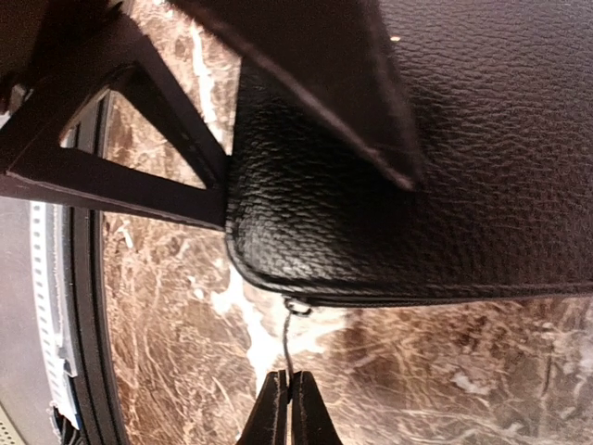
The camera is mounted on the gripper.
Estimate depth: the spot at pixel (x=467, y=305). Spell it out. four inches
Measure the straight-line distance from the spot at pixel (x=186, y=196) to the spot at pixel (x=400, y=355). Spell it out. four inches
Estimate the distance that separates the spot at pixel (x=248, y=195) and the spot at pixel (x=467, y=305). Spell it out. three inches
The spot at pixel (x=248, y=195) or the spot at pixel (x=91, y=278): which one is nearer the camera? the spot at pixel (x=248, y=195)
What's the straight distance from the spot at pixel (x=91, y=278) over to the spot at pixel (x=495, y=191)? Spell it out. nine inches
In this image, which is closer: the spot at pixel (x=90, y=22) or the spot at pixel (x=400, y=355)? the spot at pixel (x=90, y=22)
